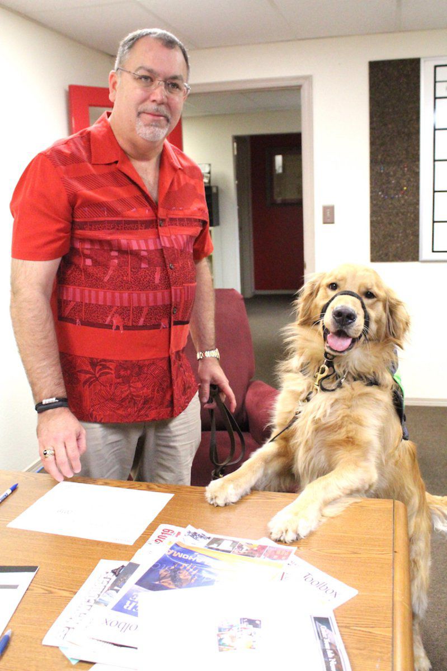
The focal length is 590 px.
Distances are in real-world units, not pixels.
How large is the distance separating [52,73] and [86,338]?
2.93 meters

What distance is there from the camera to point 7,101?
3.32 m

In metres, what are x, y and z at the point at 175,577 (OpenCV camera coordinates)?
(-0.08, 0.41, 1.00)

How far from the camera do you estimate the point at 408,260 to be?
4402mm

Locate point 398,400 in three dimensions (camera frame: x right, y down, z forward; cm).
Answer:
(50, 19, 172)

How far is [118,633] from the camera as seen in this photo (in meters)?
0.88

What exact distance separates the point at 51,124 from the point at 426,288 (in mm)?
2862

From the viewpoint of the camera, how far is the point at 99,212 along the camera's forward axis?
1.47 metres

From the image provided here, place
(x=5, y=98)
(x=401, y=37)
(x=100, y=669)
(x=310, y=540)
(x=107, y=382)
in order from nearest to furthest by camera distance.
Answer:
(x=100, y=669), (x=310, y=540), (x=107, y=382), (x=5, y=98), (x=401, y=37)

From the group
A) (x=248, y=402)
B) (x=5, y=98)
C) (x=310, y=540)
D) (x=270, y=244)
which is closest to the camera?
(x=310, y=540)

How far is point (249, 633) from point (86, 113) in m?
3.75

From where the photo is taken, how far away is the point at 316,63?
4.26 m

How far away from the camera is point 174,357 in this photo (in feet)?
5.34

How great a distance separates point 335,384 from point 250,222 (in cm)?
846

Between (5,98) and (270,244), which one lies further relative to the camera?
(270,244)

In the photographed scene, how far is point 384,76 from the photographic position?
4172 millimetres

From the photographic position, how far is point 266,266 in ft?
33.2

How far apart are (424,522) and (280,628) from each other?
1008 mm

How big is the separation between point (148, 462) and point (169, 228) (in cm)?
68

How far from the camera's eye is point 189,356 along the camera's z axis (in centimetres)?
277

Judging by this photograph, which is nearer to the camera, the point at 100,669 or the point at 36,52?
the point at 100,669

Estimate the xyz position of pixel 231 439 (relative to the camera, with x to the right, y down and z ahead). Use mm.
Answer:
(24, 303, 1728)
